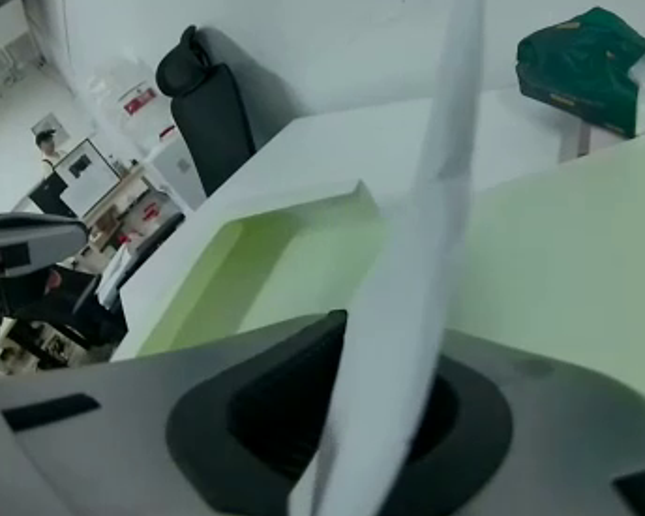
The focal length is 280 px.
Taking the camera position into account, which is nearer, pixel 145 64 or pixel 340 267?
pixel 340 267

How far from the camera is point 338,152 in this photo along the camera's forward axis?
48.3cm

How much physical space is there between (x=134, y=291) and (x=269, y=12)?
27.65 inches

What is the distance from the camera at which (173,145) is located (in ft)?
4.310

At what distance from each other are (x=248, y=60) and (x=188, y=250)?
1.916 feet

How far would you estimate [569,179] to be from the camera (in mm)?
184

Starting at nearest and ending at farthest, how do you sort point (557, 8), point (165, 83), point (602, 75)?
point (602, 75), point (557, 8), point (165, 83)

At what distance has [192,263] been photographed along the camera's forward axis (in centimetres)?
34.6

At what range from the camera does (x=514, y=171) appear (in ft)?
0.836

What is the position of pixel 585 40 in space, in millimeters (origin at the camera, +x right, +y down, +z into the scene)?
(219, -163, 128)

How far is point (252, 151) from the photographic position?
80.6 centimetres

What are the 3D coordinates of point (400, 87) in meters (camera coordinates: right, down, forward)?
(0.160, -0.346, 0.496)

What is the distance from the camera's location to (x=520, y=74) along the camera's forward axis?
0.228m

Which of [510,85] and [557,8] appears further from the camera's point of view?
[510,85]

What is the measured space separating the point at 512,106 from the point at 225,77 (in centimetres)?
71.6

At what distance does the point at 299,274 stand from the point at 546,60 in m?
0.348

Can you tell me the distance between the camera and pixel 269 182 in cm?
54.9

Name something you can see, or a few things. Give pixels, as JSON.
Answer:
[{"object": "green folder", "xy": [627, 254]}, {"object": "paper", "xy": [411, 254]}]
